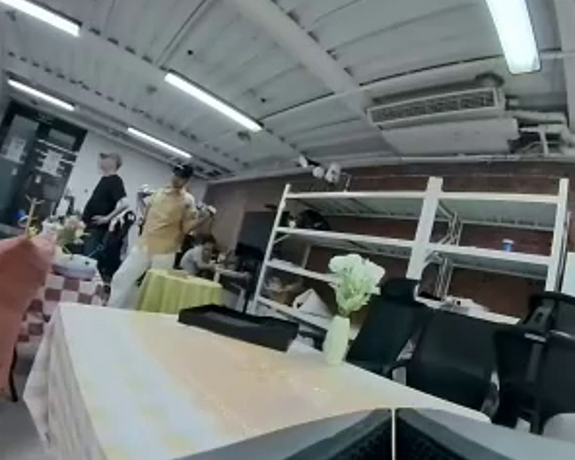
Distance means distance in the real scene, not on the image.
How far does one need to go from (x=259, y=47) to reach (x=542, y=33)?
94.94 inches

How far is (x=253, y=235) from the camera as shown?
4.391 meters

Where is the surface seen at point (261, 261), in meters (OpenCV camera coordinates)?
(-0.363, 0.418, 4.119)

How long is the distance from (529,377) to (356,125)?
3233mm

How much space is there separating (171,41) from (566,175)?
4.095 m

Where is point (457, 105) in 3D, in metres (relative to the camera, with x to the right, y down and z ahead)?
(1.302, -1.069, 2.043)

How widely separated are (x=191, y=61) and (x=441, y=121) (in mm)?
2788

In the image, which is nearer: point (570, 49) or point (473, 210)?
point (570, 49)

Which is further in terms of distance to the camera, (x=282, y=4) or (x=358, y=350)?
(x=282, y=4)

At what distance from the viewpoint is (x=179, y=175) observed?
2.835 meters

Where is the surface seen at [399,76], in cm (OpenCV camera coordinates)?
(90.3, -140.2, 236.3)

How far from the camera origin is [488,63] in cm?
165.1

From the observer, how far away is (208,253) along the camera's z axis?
4599mm

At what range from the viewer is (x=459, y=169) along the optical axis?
258.2cm

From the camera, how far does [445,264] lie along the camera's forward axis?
92.12 inches

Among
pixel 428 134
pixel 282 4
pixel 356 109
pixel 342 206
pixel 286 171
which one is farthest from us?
pixel 286 171

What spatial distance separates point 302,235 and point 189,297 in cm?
146.8

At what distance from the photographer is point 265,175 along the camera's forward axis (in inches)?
203.70

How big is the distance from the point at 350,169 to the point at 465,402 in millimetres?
3137

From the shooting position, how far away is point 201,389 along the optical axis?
16.80 inches

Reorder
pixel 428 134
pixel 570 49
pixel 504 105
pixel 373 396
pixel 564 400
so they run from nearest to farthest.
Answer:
pixel 373 396 → pixel 564 400 → pixel 570 49 → pixel 504 105 → pixel 428 134

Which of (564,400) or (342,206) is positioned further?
(342,206)

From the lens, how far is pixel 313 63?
2421mm
